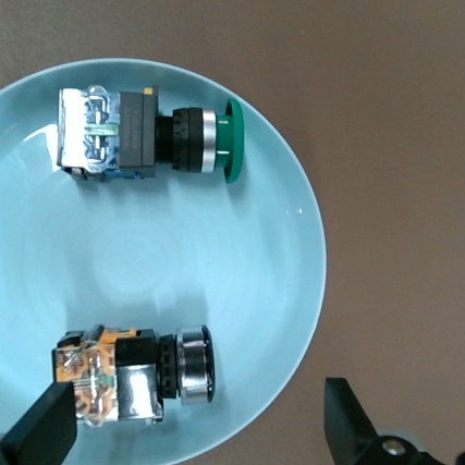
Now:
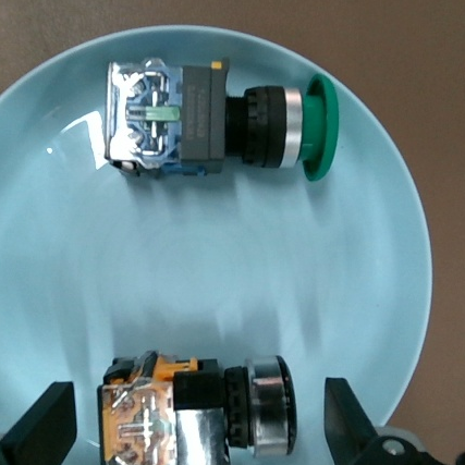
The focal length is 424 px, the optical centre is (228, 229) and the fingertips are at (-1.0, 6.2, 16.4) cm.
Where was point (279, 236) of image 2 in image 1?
[205, 228]
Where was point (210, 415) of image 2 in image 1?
[145, 370]
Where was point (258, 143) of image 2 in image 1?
[182, 153]
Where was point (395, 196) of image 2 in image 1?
[297, 195]
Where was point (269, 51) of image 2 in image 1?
[192, 79]
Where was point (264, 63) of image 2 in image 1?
[189, 88]
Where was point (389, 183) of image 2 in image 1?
[292, 184]
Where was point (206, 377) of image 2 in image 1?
[142, 340]
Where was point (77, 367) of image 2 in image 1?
[36, 339]
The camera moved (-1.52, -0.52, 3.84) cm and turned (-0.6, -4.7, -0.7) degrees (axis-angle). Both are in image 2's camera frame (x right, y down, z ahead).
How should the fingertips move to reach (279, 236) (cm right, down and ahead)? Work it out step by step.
Match in image 1: (205, 228)
Lens distortion: small
Corrected for the turn = (205, 228) rotated by (0.6, 4.7, 0.7) degrees = (240, 223)
Disparity in x = 240 - 279 = -39 px
Pixels from centre = 240 - 228 = 12 px
Depth = (focal length * move right - pixels from centre * move ahead) / disparity = (424 * (-1.52) - 12 * 3.84) / (-39) = (-644.48 - 46.08) / (-39) = -690.56 / (-39) = 17.7 cm
Right of the camera = (x - centre x) * depth / focal length = (279 - 228) * 17.7 / 424 = 2.1 cm
Down from the camera = (y - centre y) * depth / focal length = (236 - 229) * 17.7 / 424 = 0.3 cm
Offset = (right, down, depth) - fingertips = (2.1, 0.3, 17.7) - (-1.0, 6.2, 16.4) = (3.1, -5.9, 1.3) cm
Between the fingers? no
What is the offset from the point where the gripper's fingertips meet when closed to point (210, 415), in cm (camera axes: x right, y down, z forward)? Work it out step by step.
Match in image 1: (145, 370)
Lens distortion: small
Corrected for the turn = (145, 370) rotated by (0.6, 4.7, 0.7) degrees = (179, 363)
Disparity in y = 363 - 415 = -52 px
Pixels from centre = 363 - 229 = 134 px
Depth = (focal length * move down - pixels from centre * move ahead) / disparity = (424 * (-0.52) - 134 * 3.84) / (-52) = (-220.48 - 514.56) / (-52) = -735.04 / (-52) = 14.1 cm
Right of the camera = (x - centre x) * depth / focal length = (210 - 228) * 14.1 / 424 = -0.6 cm
Down from the camera = (y - centre y) * depth / focal length = (415 - 229) * 14.1 / 424 = 6.2 cm
Offset = (right, down, depth) - fingertips = (-0.6, 6.2, 14.1) - (-1.0, 6.2, 16.4) = (0.4, 0.0, -2.3) cm
Between the fingers? yes
